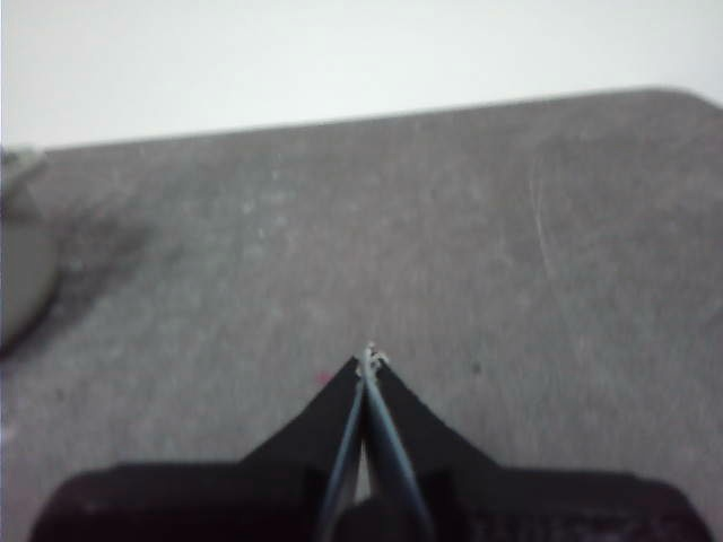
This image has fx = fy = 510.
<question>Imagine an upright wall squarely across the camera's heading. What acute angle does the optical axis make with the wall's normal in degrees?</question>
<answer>About 33 deg.</answer>
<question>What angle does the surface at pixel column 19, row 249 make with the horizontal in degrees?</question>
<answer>About 86 deg.</answer>
